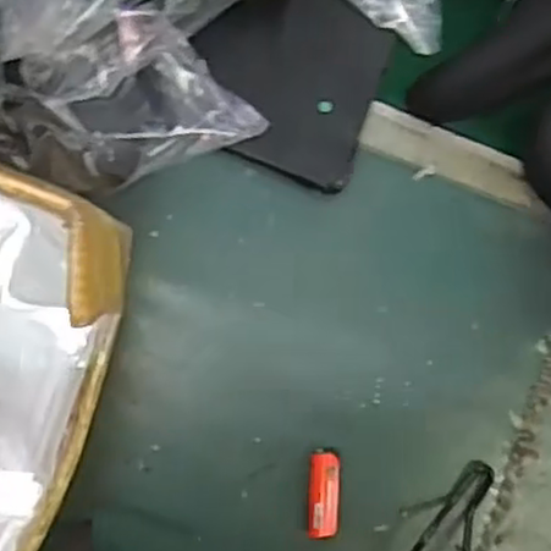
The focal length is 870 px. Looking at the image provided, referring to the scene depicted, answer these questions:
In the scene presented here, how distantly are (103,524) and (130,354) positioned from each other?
0.138 meters

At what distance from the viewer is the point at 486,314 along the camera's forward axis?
2.452ft

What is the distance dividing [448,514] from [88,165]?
41.1cm

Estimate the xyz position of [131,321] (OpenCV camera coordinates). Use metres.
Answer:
(-0.117, 0.038, 0.730)

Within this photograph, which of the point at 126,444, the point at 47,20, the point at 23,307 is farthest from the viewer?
the point at 126,444

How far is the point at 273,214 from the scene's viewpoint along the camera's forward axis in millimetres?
741

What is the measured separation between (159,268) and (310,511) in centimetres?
24.0

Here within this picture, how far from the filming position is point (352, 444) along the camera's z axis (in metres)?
0.747

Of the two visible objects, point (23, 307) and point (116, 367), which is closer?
point (23, 307)

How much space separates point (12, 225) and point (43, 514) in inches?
8.23

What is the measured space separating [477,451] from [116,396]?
312mm

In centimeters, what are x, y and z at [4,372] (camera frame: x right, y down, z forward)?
(-19.8, 7.1, 66.4)

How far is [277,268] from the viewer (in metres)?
0.745

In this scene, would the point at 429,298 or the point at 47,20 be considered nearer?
the point at 47,20

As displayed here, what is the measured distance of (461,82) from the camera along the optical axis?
737 mm

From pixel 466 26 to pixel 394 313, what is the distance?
0.819 feet

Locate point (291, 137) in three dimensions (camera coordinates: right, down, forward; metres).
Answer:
(0.014, -0.115, 0.731)

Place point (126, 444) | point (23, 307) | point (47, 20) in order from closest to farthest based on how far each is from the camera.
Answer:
point (47, 20) < point (23, 307) < point (126, 444)

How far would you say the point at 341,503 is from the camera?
0.741 metres

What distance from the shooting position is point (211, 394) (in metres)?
0.739

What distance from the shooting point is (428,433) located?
2.481 feet

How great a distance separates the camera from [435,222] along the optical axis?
74.6 cm

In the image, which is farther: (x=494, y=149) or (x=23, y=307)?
(x=494, y=149)
